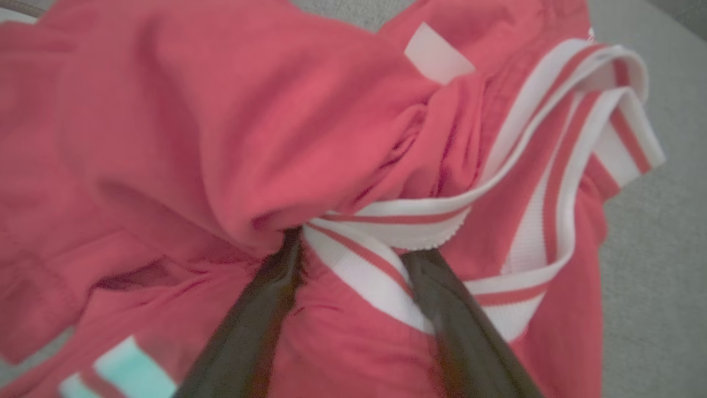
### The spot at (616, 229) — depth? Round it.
~14 cm.

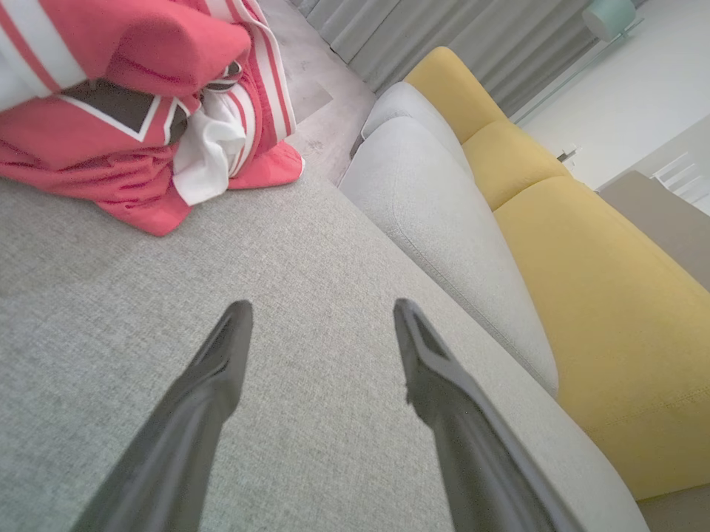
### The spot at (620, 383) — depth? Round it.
~76 cm.

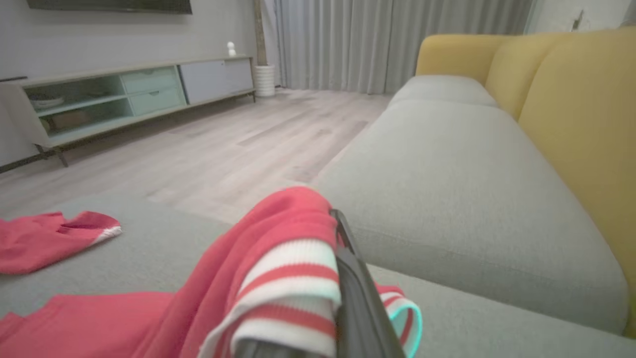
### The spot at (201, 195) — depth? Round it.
~117 cm.

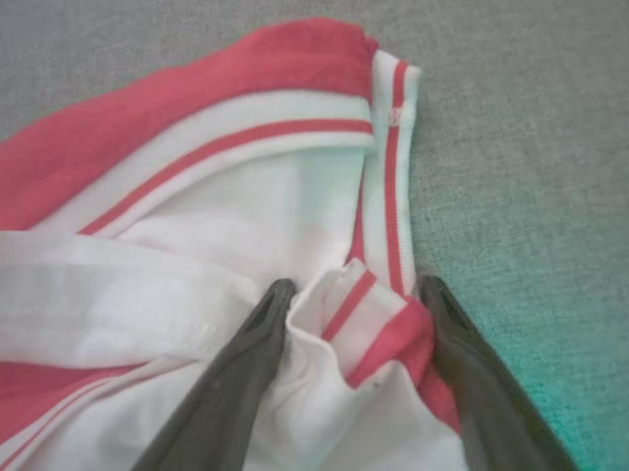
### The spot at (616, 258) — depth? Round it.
~8 cm.

